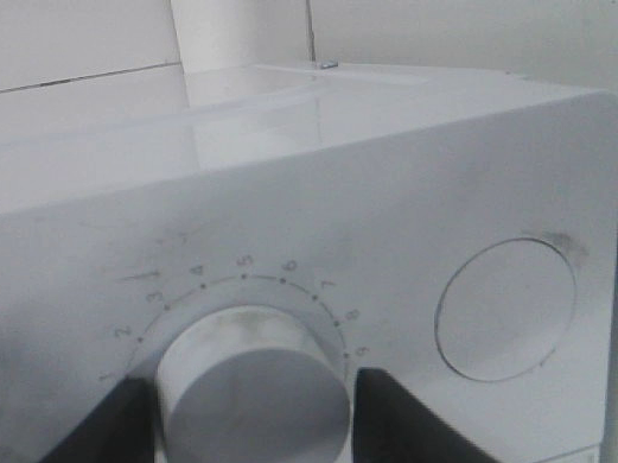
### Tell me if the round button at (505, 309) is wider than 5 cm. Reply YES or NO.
NO

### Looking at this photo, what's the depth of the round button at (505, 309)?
134 mm

